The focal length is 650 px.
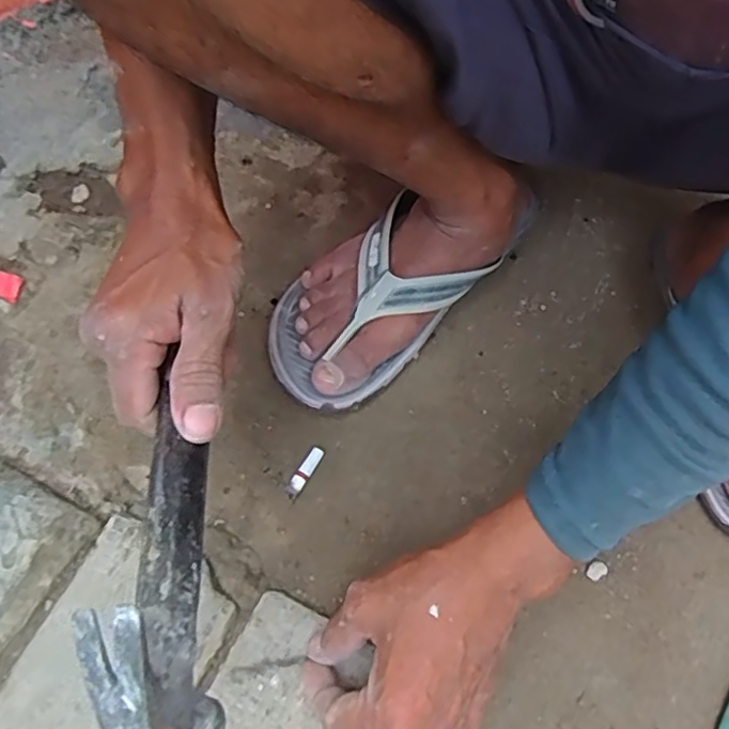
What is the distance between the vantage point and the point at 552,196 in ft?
1.922

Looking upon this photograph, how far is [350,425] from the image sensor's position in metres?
0.490

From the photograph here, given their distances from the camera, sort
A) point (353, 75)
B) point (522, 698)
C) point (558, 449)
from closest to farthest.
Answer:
1. point (353, 75)
2. point (558, 449)
3. point (522, 698)

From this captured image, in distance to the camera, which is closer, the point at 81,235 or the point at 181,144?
the point at 181,144

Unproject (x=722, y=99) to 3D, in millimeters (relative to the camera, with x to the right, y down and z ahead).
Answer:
(206, -152, 346)

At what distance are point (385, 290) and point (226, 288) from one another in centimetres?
16.7

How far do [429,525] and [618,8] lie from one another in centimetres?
33.2

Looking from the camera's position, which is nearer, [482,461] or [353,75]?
[353,75]

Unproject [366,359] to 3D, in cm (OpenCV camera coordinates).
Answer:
(0.4, -0.4, 47.8)

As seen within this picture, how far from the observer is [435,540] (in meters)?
0.447

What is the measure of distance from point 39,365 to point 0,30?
365 mm

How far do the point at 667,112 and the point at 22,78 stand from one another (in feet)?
1.912

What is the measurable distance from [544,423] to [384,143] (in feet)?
0.785

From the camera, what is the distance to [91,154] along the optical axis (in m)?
0.612

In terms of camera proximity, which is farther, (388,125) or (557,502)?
(388,125)

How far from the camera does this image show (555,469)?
31.6 centimetres

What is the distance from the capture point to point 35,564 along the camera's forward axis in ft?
1.401

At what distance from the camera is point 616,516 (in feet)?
0.991

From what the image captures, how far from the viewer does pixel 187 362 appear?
13.01 inches

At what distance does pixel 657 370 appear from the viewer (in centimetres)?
29.4

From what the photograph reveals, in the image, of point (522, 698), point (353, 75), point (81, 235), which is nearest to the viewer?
point (353, 75)

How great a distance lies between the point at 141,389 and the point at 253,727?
8.08 inches

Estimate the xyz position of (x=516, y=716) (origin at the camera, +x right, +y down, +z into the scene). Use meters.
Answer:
(0.092, 0.207, 0.389)
